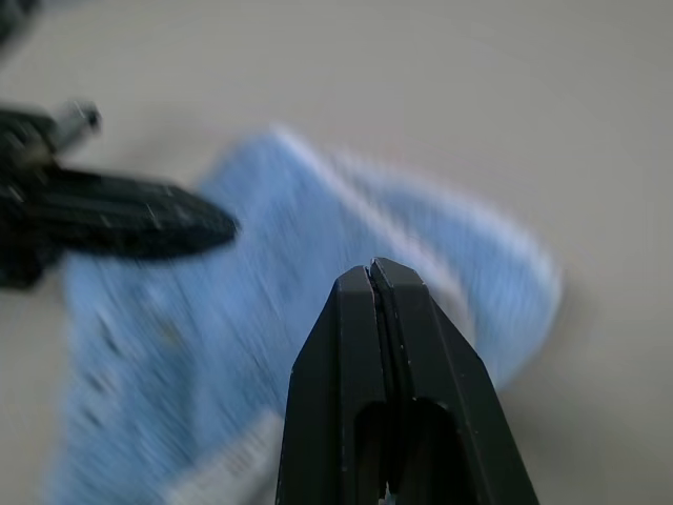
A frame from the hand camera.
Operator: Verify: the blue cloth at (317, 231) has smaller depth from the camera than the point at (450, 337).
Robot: no
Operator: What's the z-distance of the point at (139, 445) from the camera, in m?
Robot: 0.113 m
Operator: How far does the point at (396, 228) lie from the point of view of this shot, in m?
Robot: 0.134 m
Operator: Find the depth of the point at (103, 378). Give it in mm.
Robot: 128 mm
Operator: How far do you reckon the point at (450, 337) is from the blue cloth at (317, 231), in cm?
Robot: 8.1 cm
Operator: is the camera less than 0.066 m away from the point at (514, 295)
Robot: no
